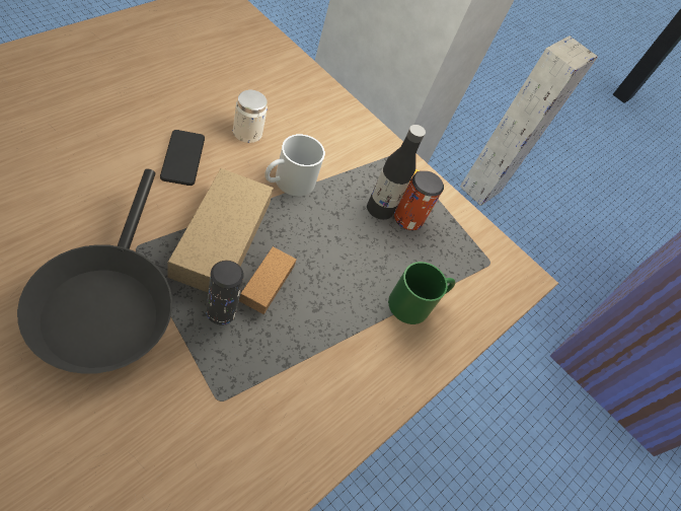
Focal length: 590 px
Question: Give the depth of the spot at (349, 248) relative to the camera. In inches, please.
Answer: 46.7 inches

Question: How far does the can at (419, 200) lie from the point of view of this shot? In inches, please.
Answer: 46.2 inches

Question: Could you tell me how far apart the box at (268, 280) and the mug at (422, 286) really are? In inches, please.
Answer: 11.9 inches

